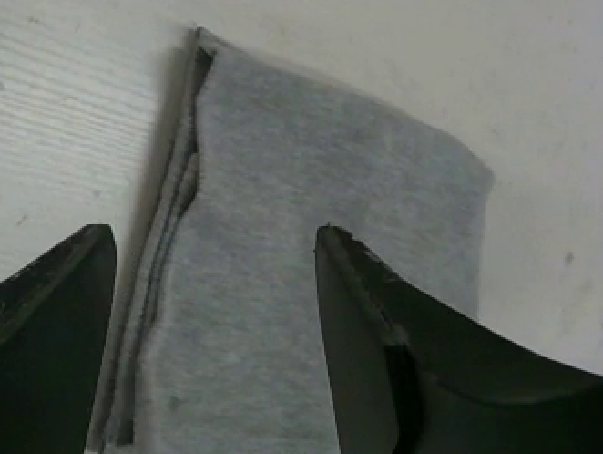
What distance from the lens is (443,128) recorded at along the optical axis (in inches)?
15.48

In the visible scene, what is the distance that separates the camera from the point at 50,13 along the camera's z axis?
235 mm

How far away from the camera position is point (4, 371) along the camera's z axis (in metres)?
0.086

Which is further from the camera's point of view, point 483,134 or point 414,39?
point 483,134

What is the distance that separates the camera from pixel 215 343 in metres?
0.269

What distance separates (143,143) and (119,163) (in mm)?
13

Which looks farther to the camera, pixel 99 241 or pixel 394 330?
pixel 99 241

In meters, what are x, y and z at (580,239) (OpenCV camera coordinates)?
(0.188, 0.008, 0.502)

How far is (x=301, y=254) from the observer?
0.963ft

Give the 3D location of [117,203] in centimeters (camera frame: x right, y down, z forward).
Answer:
(-6.7, -0.9, 25.6)

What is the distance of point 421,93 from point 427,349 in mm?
310

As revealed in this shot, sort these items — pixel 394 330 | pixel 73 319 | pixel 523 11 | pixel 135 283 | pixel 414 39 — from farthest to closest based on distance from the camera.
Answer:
pixel 523 11 > pixel 414 39 > pixel 135 283 > pixel 73 319 > pixel 394 330

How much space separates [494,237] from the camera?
429 mm

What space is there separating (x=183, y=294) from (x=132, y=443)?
0.054 meters

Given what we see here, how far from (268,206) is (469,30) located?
0.198 meters

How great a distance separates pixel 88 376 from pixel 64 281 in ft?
0.091

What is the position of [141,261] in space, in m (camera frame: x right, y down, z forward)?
(-0.059, 0.013, 0.259)

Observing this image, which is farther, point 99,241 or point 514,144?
point 514,144

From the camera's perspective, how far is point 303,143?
0.289 m

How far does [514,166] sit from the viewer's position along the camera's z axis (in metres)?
0.443

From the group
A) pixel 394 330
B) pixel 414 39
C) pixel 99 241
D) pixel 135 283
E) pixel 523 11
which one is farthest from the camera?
pixel 523 11

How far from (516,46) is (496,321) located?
16.8cm

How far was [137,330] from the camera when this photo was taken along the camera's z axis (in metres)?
0.253
